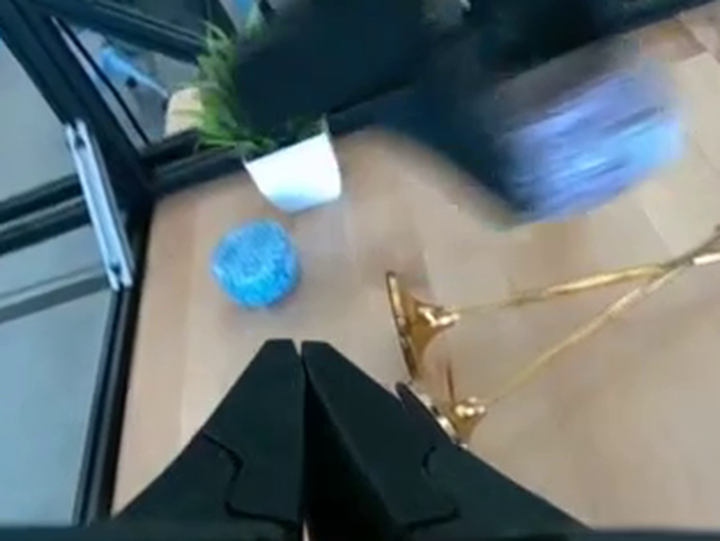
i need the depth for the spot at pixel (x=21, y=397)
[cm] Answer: About 182 cm
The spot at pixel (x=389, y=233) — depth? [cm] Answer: About 57 cm
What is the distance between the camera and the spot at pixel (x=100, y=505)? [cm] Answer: About 49 cm
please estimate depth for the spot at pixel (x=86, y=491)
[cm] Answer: About 50 cm
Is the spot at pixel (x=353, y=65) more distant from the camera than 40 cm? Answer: No
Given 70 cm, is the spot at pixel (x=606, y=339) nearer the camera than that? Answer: Yes
